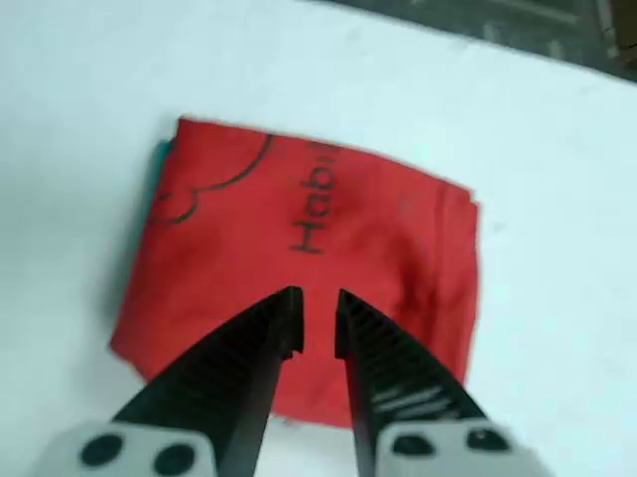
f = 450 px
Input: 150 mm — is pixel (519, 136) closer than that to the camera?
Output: no
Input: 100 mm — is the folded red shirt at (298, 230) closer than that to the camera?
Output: no
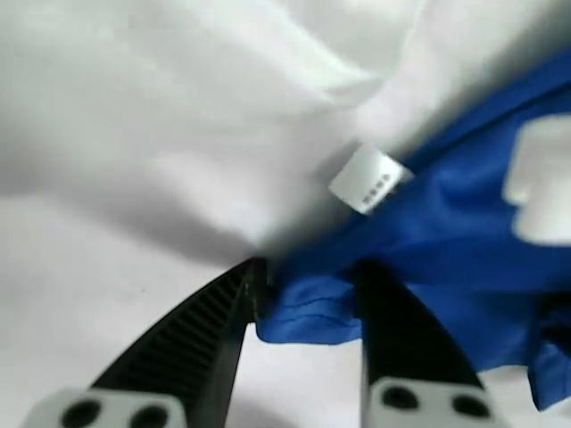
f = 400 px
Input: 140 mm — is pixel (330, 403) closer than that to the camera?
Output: no
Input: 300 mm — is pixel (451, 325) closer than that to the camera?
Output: yes
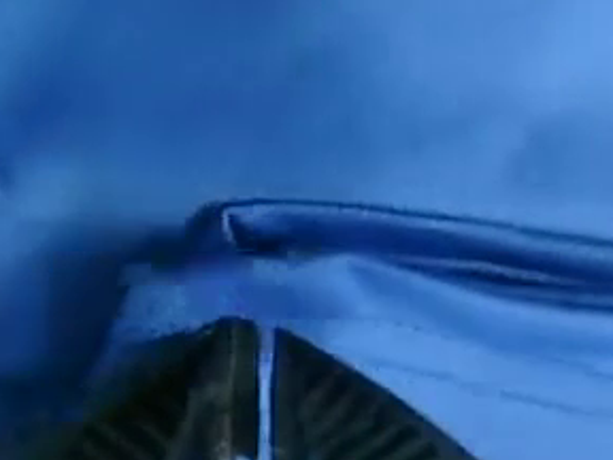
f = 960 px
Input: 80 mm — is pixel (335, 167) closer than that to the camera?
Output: no
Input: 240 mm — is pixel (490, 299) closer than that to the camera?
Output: yes
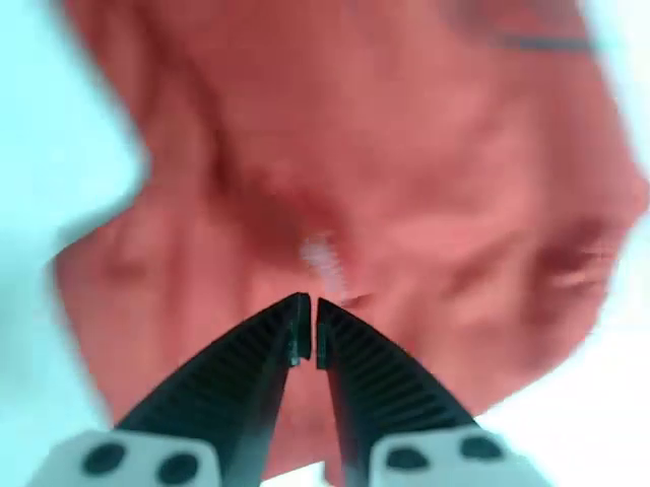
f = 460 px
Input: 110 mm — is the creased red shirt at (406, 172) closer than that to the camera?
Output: no
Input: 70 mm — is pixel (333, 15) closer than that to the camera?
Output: no
